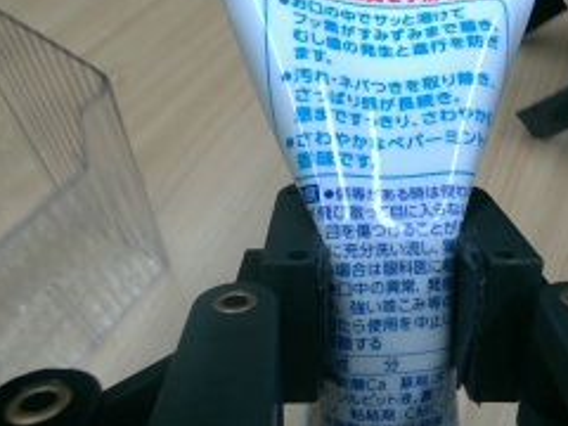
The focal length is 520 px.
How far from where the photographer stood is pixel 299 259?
8.3 centimetres

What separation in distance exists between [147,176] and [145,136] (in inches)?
1.24

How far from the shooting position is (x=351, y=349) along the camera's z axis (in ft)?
0.29

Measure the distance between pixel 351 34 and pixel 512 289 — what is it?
51mm

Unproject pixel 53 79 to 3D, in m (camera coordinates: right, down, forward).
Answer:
(-0.084, -0.049, 0.200)

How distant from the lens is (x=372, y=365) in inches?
3.50

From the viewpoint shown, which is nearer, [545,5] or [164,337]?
[164,337]

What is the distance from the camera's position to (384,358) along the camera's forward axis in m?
0.09

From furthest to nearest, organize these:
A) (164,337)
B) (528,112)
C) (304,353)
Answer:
(528,112) → (164,337) → (304,353)

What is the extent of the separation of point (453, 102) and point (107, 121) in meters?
0.12

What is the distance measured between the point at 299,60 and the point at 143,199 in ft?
0.46

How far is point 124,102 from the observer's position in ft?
1.06

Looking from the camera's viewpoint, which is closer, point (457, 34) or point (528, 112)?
point (457, 34)

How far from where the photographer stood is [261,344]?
6.6 cm

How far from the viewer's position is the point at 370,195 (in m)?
0.09

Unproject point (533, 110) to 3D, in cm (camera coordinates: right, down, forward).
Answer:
(13.8, -5.7, 27.3)

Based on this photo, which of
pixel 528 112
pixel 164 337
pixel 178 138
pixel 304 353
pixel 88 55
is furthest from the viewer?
pixel 88 55

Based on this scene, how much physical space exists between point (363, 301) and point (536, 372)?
3.0cm

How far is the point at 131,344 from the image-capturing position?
229 mm

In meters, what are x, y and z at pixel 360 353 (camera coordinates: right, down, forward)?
(0.014, 0.025, 0.089)

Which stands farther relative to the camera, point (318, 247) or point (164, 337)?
point (164, 337)

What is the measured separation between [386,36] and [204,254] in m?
0.18

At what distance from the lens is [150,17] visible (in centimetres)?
37.5
